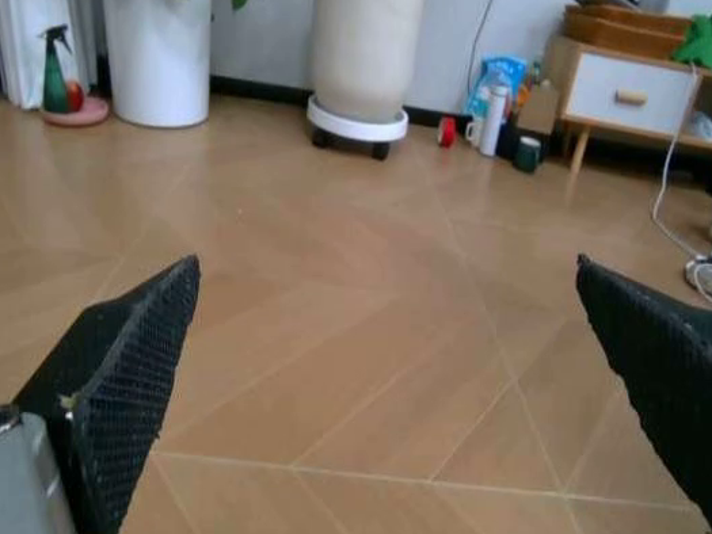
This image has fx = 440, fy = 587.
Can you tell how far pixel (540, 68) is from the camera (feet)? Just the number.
7
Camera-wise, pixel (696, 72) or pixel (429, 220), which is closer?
pixel (429, 220)
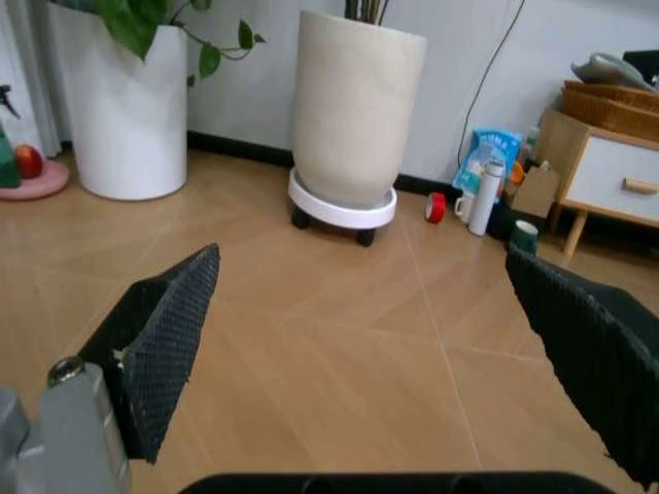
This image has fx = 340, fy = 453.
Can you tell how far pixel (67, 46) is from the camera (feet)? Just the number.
3
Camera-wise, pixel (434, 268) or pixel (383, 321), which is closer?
pixel (383, 321)
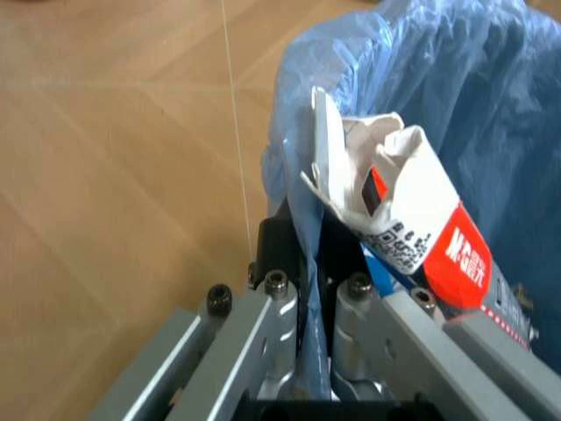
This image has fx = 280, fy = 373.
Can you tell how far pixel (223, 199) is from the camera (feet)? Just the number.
2
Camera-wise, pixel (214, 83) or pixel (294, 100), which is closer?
pixel (294, 100)
